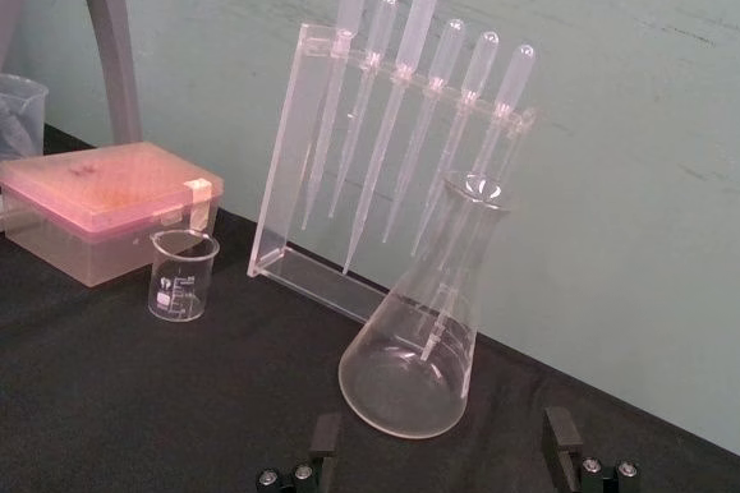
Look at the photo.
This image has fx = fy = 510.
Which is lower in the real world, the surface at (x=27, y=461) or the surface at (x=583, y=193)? surface at (x=27, y=461)
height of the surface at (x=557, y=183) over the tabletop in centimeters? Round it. 8
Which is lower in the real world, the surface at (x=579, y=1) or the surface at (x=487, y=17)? surface at (x=487, y=17)
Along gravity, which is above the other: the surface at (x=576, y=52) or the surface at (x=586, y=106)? surface at (x=576, y=52)
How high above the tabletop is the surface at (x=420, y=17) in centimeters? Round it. 21
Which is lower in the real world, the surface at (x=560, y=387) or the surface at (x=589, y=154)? surface at (x=560, y=387)
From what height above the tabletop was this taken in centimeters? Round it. 23
